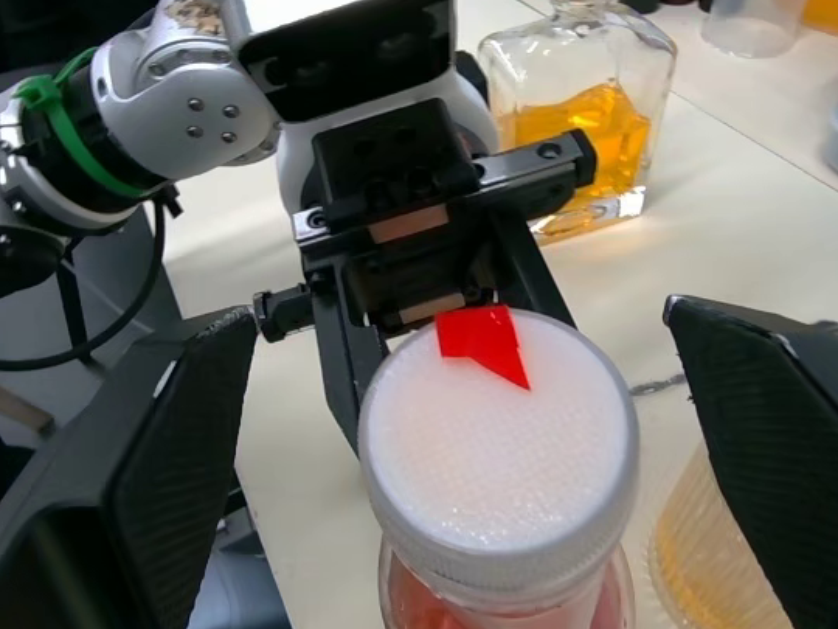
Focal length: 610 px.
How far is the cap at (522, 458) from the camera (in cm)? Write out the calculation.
Physical size ≈ 3.5 cm
Endpoints: (360, 458), (637, 458)
Size in the image = 637 − 360 = 277 px
Depth = focal length × physical size ÷ size in the image = 610 × 3.5 ÷ 277 = 7.7 cm
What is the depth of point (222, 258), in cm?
39.0
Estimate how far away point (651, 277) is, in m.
0.35
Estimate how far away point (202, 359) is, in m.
0.08
